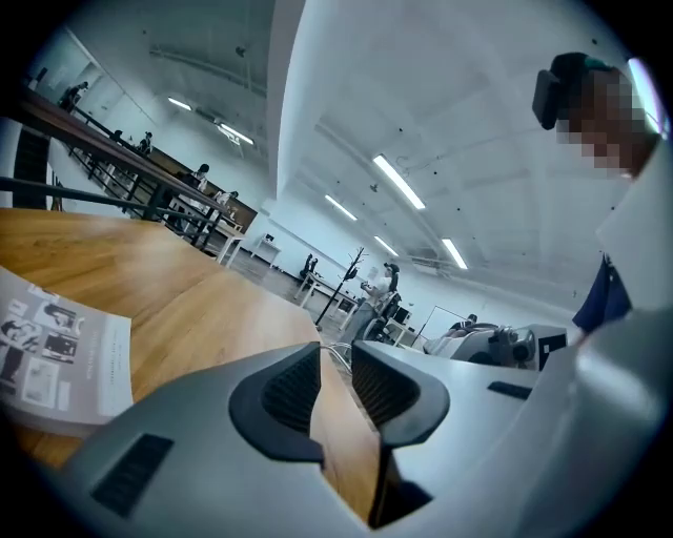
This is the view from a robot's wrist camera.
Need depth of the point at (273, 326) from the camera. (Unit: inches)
20.7 in
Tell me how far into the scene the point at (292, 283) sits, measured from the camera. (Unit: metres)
5.183 m
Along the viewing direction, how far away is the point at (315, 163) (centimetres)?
409.7 cm
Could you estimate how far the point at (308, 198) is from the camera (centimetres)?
534.2 cm
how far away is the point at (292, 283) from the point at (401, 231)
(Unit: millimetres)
4141 mm
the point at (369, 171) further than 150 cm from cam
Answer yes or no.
yes
